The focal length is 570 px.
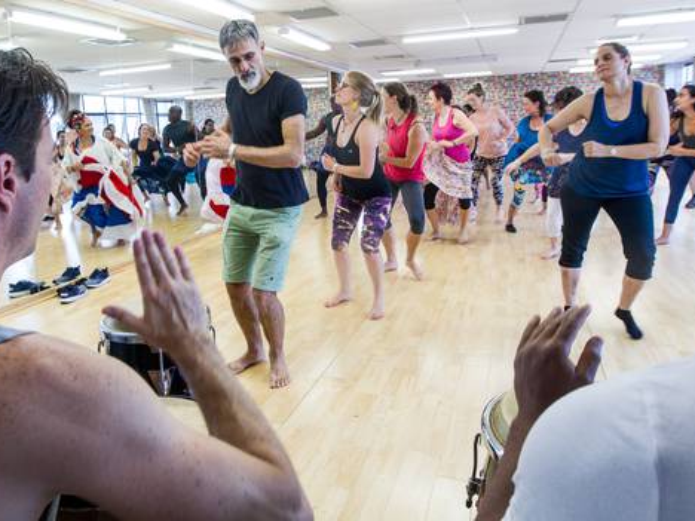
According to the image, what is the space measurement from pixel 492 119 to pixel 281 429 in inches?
191

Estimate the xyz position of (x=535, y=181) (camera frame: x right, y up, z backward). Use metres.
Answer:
(1.96, 0.82, -6.08)

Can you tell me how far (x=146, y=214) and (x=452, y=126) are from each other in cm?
343

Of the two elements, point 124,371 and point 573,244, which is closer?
point 124,371

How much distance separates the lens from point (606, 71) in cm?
281

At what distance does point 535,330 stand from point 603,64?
8.01ft

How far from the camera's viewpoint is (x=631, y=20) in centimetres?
844

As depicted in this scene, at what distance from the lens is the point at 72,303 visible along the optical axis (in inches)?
163

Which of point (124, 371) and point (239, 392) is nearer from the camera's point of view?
point (124, 371)

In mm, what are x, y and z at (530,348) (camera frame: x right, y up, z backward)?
(254, -122, -808)

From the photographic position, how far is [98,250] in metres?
5.74

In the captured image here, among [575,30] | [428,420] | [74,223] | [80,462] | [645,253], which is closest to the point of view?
[80,462]

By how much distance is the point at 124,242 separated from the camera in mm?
5986

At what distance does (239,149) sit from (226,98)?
0.32 meters

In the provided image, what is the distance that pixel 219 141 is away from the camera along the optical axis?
242 cm

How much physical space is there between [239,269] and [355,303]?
1.39 m

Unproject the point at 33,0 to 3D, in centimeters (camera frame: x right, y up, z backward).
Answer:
(-248, 205, -442)

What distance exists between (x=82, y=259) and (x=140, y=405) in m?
5.29

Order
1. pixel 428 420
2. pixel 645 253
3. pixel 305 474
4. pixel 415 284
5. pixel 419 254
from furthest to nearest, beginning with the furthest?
pixel 419 254 → pixel 415 284 → pixel 645 253 → pixel 428 420 → pixel 305 474

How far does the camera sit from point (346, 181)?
3.55 meters

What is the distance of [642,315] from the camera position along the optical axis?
3.59m

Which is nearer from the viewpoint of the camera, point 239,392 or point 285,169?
point 239,392

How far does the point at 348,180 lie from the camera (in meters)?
3.54
